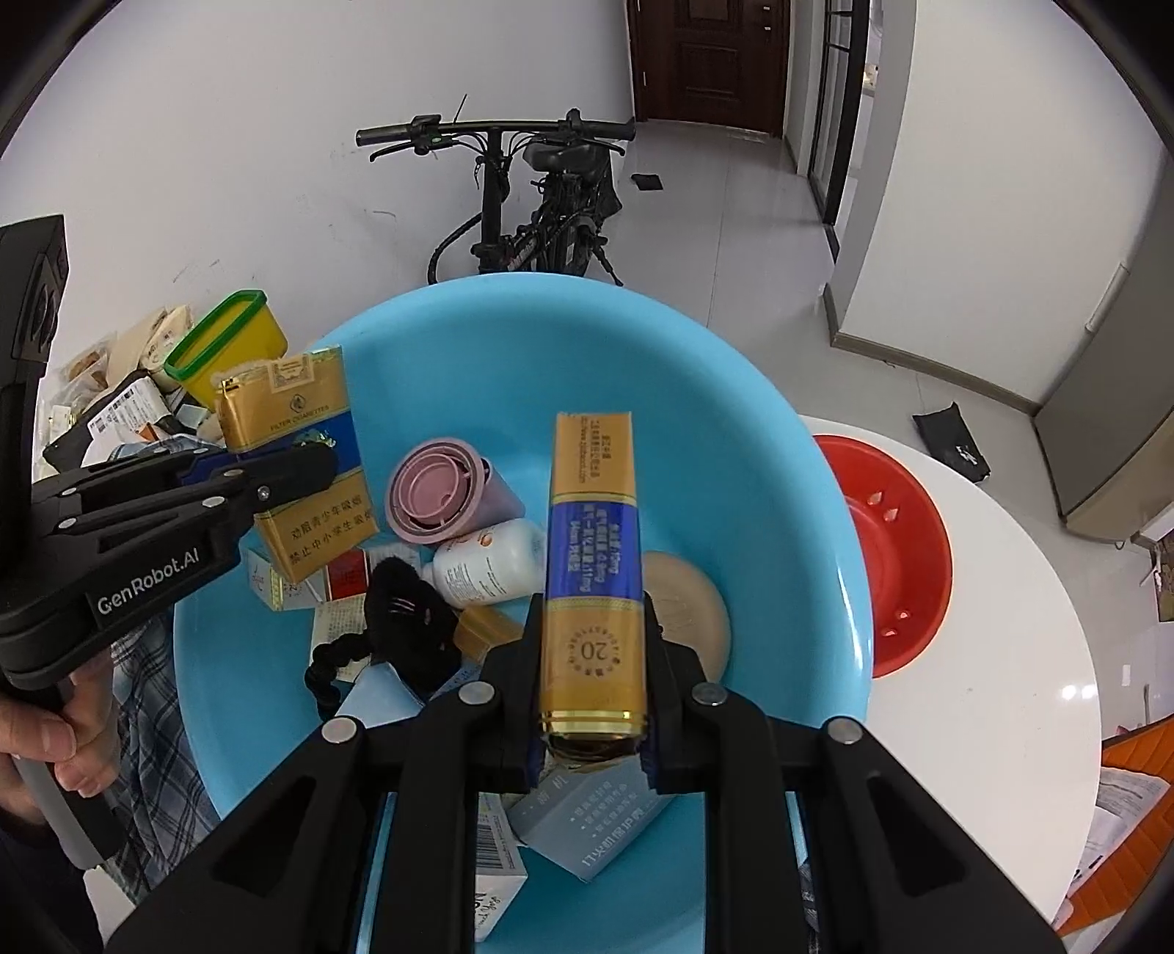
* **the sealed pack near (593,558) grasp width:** 2.0 centimeters
